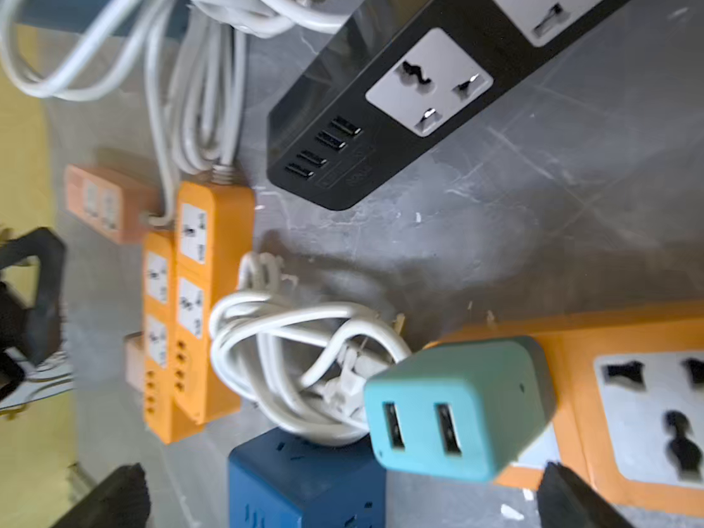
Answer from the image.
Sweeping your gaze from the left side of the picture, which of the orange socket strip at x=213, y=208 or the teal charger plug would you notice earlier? the orange socket strip
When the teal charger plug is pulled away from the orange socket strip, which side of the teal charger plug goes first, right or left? right
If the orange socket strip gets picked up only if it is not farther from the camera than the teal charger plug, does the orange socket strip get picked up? no
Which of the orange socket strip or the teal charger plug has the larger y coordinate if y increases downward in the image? the teal charger plug
